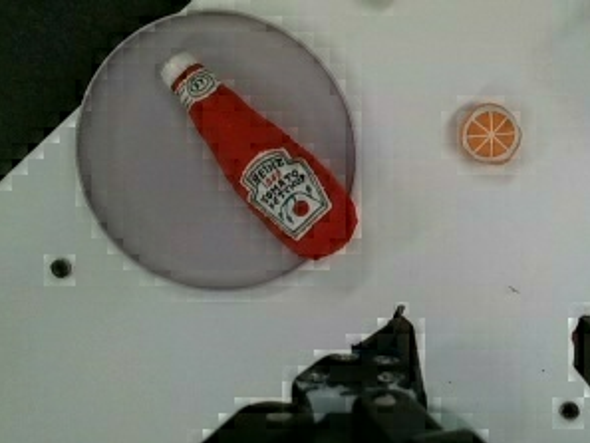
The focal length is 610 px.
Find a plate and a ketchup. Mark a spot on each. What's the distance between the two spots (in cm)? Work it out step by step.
Plate: at (146, 197), depth ≈ 52.4 cm
Ketchup: at (263, 173), depth ≈ 48.0 cm
Difference in the image plane ≈ 10.9 cm
Depth difference = 52.4 - 48.0 = 4.4 cm
Distance = √(difference in the image plane² + depth difference²) = √(10.9² + 4.4²) = 11.8 cm
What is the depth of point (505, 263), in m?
0.555
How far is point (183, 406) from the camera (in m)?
0.544
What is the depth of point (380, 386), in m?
0.120
